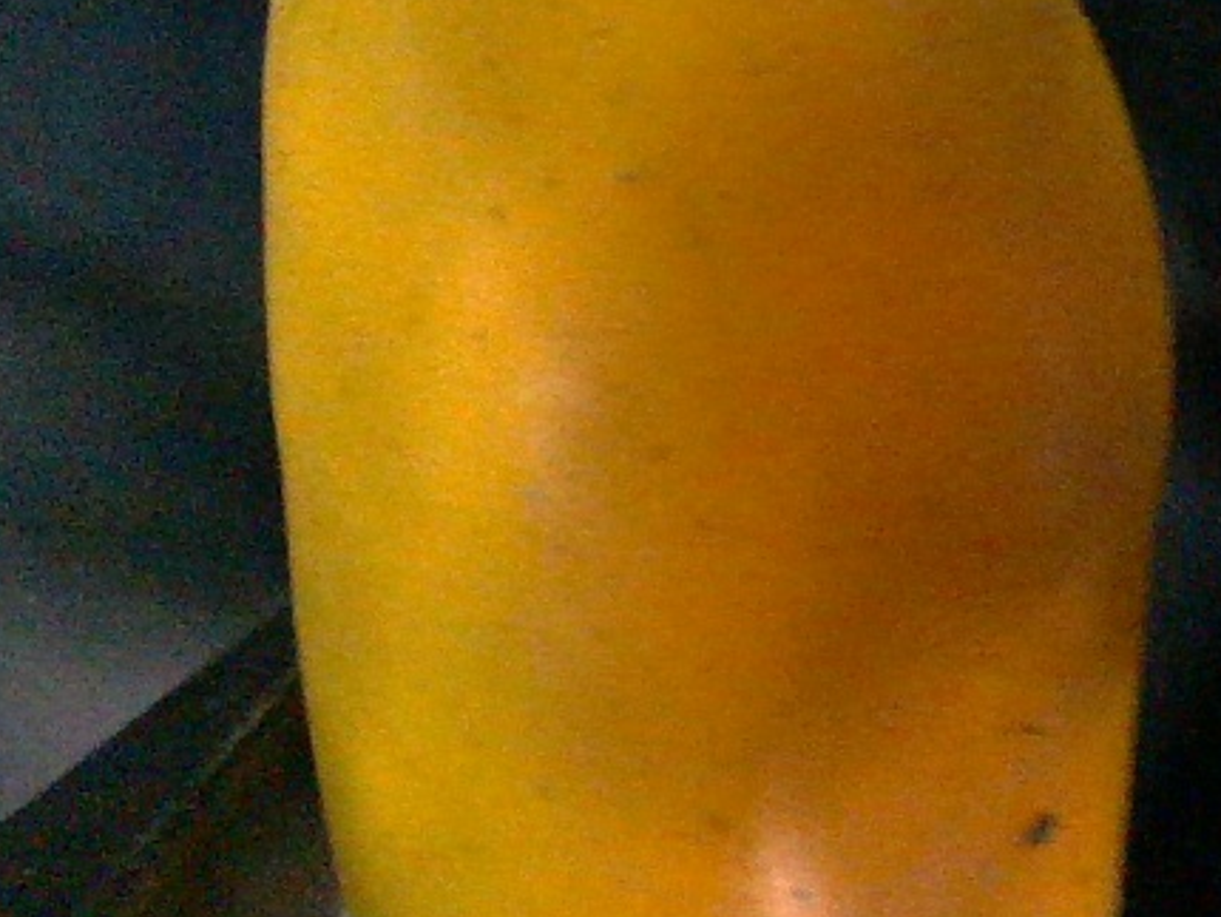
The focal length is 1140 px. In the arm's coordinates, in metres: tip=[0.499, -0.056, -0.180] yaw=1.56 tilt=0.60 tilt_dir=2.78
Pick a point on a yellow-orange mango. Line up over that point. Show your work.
Yellow-orange mango: pixel (711, 367)
Going straight down, the gripper lands at: (842, 576)
Gap right in the picture ≈ -0.020 m
Gap up in the picture ≈ 0.019 m
Picture right, in the arm's axes = (cos(yaw), sin(yaw)) = (cos(1.56), sin(1.56)) = (0.011, 1.000)
Picture up, in the arm's axes = (-sin(yaw), cos(yaw)) = (-1.000, 0.011)
Move = gap right * picture right + gap up * picture up = -0.020 * (0.011, 1.000) + 0.019 * (-1.000, 0.011) = (-0.019, -0.020) m
Goal = tip + move = (0.499, -0.056) + (-0.019, -0.020) = (0.480, -0.076) m
Length of the move = sqrt((-0.019)^2 + (-0.020)^2) = 0.028 m
Lined up already (within 0.02 m)? 0.028 >= 0.02, so no
